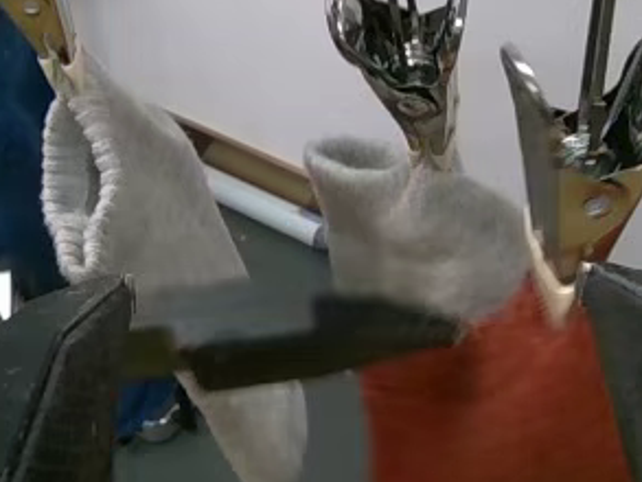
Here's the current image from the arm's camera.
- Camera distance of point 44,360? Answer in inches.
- about 3 in
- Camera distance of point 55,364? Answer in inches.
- about 3 in
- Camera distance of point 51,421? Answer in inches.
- about 3 in
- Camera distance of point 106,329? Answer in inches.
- about 4 in
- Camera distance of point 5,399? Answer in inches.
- about 3 in
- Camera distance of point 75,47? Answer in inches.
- about 9 in
